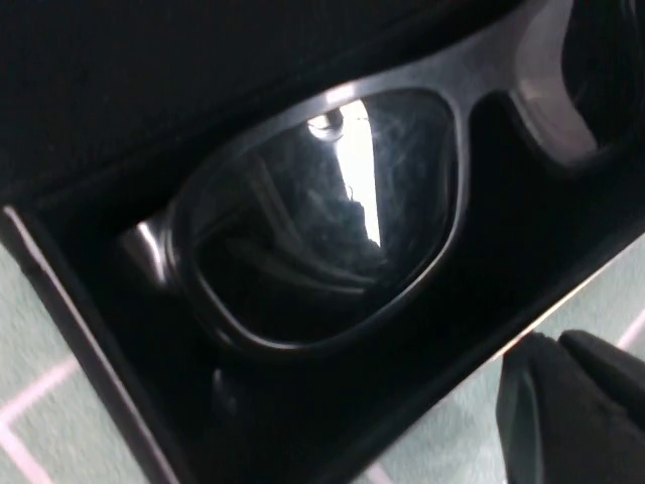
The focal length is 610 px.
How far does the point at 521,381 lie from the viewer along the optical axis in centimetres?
9.9

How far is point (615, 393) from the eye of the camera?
8.8cm

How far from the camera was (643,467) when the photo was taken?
0.069 m

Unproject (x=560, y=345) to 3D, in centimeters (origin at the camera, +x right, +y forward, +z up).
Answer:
(4.1, 10.5, -1.6)

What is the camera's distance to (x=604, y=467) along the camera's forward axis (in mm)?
69

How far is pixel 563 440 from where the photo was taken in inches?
2.99

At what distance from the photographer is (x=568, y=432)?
0.078 metres

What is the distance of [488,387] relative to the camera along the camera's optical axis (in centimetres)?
13.1

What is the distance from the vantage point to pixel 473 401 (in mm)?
130

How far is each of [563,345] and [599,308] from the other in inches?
1.77

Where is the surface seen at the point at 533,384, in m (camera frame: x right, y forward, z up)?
(0.032, 0.092, -0.020)

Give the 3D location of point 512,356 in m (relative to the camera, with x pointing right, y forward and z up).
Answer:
(0.034, 0.108, -0.018)

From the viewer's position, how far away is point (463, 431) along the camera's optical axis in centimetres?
12.7

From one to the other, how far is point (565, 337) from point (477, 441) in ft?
0.104
